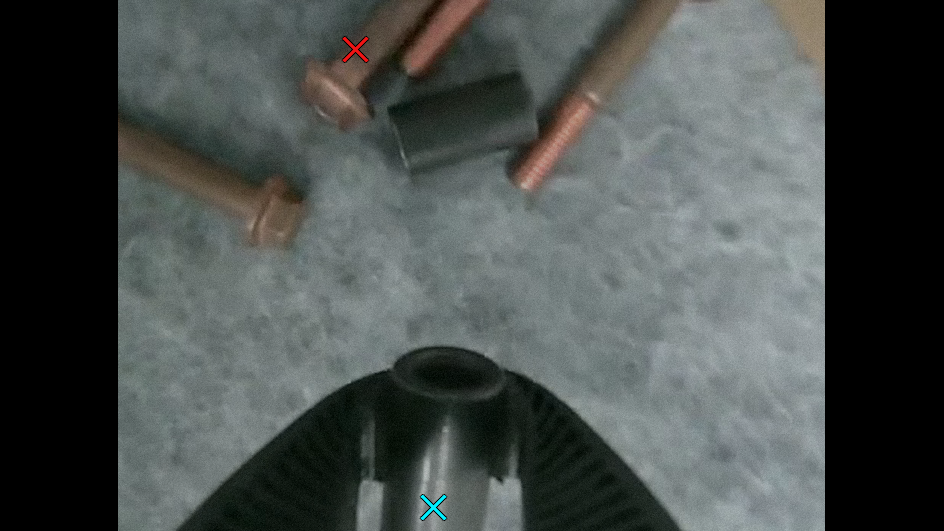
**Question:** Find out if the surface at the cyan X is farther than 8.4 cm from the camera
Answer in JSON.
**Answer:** {"answer": true}

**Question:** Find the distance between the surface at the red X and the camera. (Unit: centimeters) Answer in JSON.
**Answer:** {"answer_cm": 16.1}

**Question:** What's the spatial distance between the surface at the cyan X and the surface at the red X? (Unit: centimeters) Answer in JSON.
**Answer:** {"answer_cm": 10.4}

